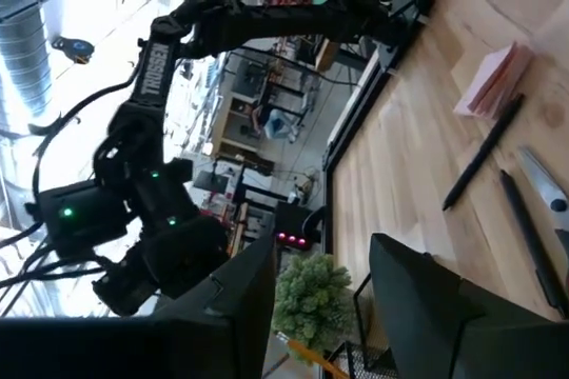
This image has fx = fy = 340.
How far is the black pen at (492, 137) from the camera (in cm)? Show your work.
Real size: about 13.8 cm
Endpoints: (447, 207), (521, 94)
Size in the image = sqrt((521 - 447)^2 + (207 - 94)^2) = 135 px
Depth = focal length * real size / size in the image = 340 * 13.8 / 135 = 34.8 cm
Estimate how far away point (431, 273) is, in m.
0.076
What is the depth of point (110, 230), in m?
0.321
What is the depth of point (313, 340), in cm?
45.4
